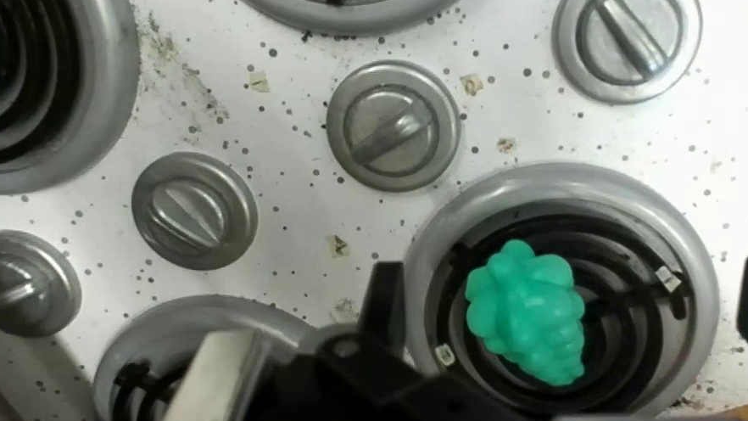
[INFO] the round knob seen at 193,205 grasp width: 5.1 cm
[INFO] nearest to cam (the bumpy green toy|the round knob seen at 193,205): the bumpy green toy
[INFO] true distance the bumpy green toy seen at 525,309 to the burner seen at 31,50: 20.8 cm
